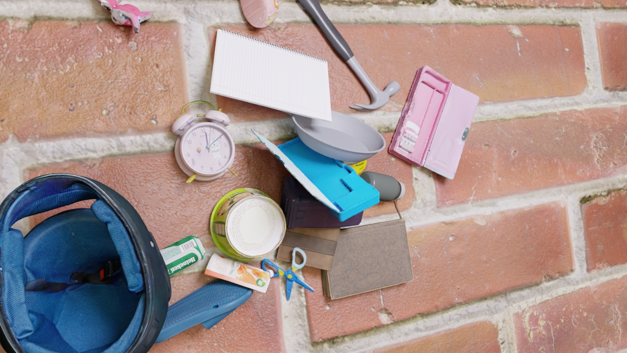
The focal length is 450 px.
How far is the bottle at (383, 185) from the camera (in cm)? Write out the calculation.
Edge pixels: (359, 175), (404, 187)
Actual size ≈ 10.4 cm
Size in pixels = √((404 − 359)² + (187 − 175)²) = 47 px
Depth = focal length × actual size ÷ size in pixels = 450 × 10.4 ÷ 47 = 99.6 cm
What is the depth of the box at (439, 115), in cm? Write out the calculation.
Edge pixels: (446, 78), (414, 165)
Actual size ≈ 22.5 cm
Size in pixels = √((446 − 414)² + (165 − 78)²) = 93 px
Depth = focal length × actual size ÷ size in pixels = 450 × 22.5 ÷ 93 = 108.9 cm
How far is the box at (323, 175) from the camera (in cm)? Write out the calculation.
Edge pixels: (252, 129), (349, 218)
Actual size ≈ 25.2 cm
Size in pixels = √((349 − 252)² + (218 − 129)²) = 132 px
Depth = focal length × actual size ÷ size in pixels = 450 × 25.2 ÷ 132 = 85.9 cm
